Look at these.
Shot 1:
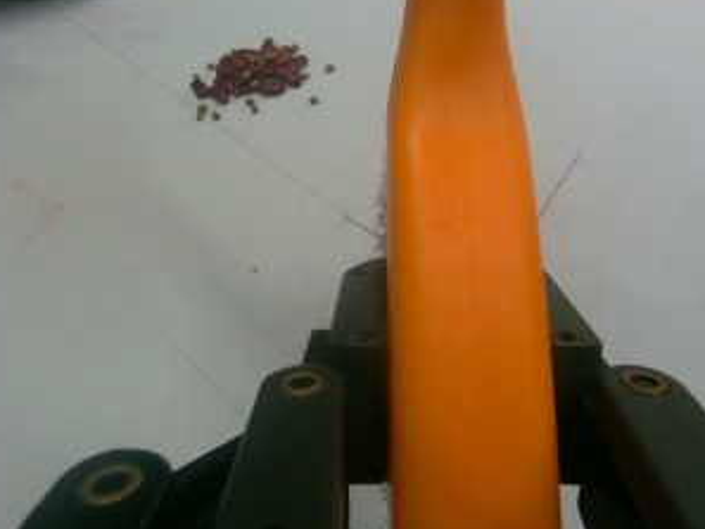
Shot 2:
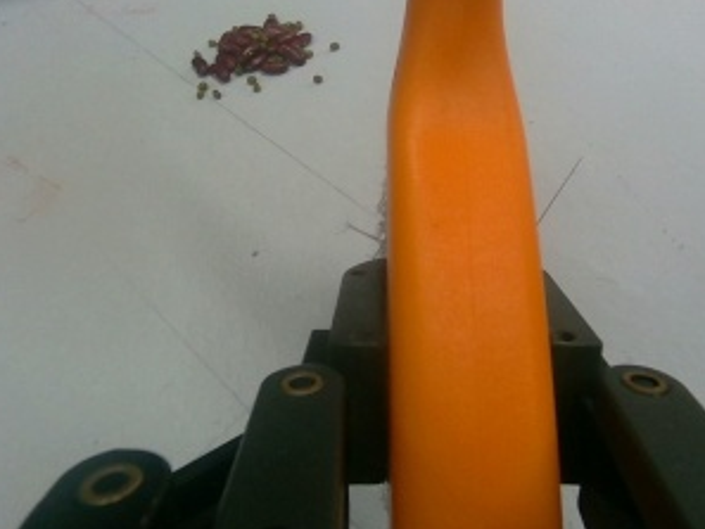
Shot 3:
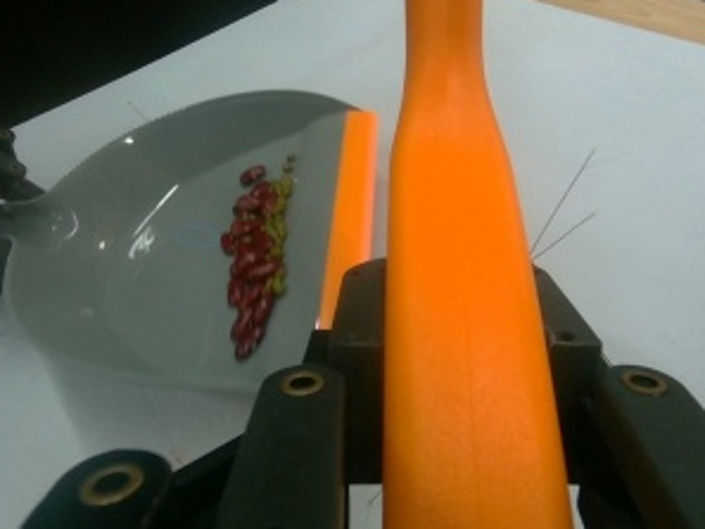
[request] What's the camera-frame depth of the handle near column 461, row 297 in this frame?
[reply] 7.7 centimeters
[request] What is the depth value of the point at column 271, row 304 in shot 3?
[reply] 24.5 centimeters
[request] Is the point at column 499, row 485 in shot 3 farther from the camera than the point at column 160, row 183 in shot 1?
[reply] no
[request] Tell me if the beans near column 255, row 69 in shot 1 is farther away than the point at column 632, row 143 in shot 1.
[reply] yes
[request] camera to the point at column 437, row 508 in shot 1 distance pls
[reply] 6.5 centimeters
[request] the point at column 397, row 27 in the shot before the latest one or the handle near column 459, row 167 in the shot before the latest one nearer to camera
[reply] the handle near column 459, row 167 in the shot before the latest one
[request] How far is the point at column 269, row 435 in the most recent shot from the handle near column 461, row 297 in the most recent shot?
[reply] 3.4 centimeters
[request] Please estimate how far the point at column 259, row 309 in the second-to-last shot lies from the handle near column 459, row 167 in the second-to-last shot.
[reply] 14.3 centimeters
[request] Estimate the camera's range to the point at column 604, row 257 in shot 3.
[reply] 23.2 centimeters
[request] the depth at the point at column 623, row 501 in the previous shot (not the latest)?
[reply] 6.2 centimeters
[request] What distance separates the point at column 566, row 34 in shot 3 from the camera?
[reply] 36.0 centimeters
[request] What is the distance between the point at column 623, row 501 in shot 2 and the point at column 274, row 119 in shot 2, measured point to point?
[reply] 24.1 centimeters
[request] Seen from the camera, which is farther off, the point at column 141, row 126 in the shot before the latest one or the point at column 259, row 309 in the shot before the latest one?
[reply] the point at column 141, row 126 in the shot before the latest one
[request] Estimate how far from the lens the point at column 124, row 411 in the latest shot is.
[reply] 23.7 centimeters
